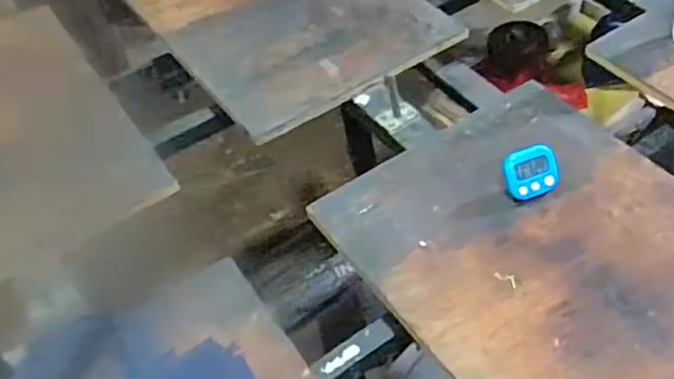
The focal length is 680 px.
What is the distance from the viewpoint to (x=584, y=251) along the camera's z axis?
76.7 cm

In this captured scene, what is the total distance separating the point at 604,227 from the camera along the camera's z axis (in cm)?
78.0

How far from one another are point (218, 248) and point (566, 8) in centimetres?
137.4

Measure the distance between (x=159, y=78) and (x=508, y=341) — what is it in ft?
3.31

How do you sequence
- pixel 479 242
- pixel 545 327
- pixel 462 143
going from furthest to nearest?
pixel 462 143, pixel 479 242, pixel 545 327

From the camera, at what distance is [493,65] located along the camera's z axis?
1.97 meters

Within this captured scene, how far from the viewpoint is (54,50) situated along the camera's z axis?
4.268 feet

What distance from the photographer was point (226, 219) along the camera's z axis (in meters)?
2.38

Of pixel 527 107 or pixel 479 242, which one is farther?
pixel 527 107

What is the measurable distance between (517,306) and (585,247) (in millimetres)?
114

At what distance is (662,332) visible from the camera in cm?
67.0

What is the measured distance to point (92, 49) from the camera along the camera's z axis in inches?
101.31

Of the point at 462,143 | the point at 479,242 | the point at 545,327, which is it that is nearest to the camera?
the point at 545,327

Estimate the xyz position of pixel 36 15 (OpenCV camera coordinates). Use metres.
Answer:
(-0.530, -0.317, 1.398)

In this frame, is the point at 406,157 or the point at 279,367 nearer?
the point at 279,367

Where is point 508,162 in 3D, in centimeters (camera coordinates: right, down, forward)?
(22.0, -3.5, 83.5)

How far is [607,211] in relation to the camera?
2.614 feet

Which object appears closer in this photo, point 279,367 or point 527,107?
point 279,367

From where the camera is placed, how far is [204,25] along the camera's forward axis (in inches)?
50.66

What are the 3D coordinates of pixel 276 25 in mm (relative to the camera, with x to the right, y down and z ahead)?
(-96, -292, 1265)

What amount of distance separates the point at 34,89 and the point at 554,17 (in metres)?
1.44

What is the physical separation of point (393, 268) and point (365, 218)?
104 millimetres

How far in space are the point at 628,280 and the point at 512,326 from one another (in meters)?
0.14
